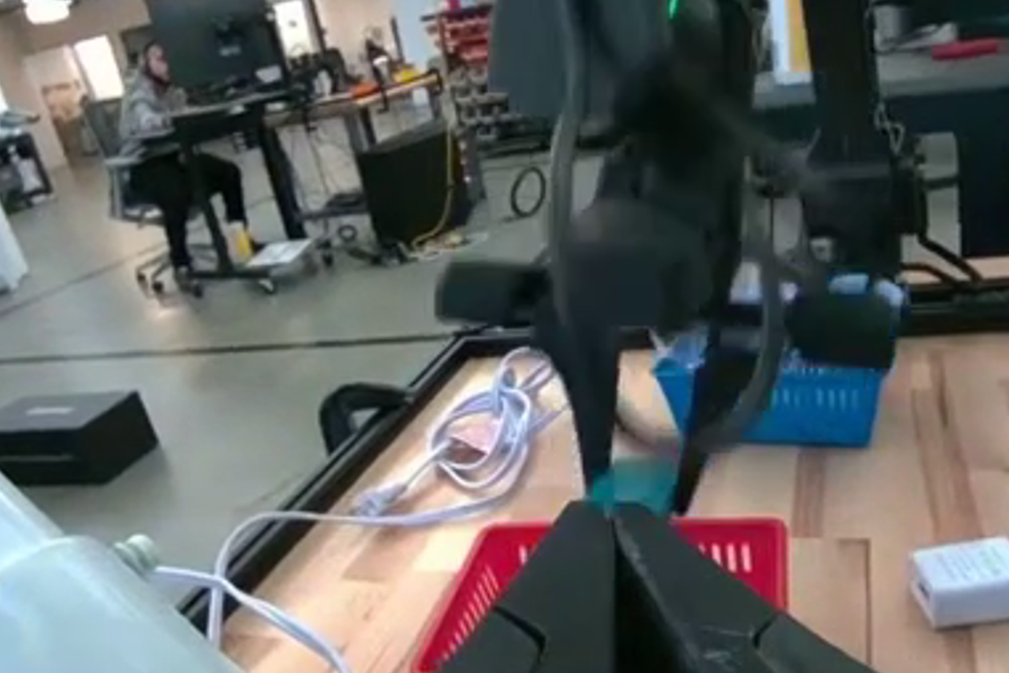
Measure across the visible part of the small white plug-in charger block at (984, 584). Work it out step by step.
Real size ≈ 3.6 cm
Edge pixels: (979, 542), (989, 621)
Size in the image = sqrt((989 - 979)^2 + (621 - 542)^2) = 80 px
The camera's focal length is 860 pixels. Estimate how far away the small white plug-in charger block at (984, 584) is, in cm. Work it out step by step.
Distance = focal length * real size / size in the image = 860 * 3.6 / 80 = 38.7 cm
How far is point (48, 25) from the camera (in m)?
5.181
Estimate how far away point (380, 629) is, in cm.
47.8
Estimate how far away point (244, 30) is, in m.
3.869
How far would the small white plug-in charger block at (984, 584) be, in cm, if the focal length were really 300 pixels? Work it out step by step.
Distance = focal length * real size / size in the image = 300 * 3.6 / 80 = 13.5 cm
